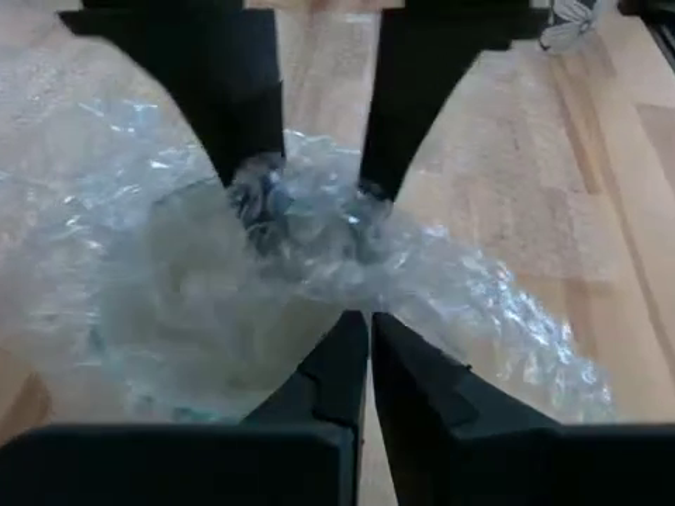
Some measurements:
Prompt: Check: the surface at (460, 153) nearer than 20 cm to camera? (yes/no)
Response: no

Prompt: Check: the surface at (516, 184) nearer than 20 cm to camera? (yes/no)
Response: no

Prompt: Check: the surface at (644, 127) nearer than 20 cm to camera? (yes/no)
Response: no

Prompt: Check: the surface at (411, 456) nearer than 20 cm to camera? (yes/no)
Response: yes

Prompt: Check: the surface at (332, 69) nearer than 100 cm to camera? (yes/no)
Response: yes

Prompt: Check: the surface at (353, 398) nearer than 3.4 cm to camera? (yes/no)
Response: no

